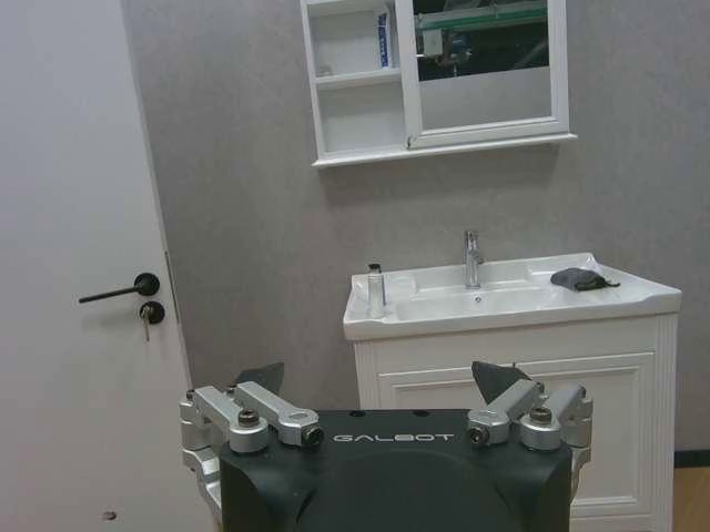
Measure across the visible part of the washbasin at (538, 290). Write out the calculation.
Actual size ~ 78.4 cm
Opposite edges: (346, 308), (649, 280)
Size in pixels = sqrt((649 - 346)**2 + (308 - 280)**2) = 304 px
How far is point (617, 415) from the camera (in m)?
1.067
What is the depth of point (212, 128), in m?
1.438
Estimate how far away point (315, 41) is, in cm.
134.6
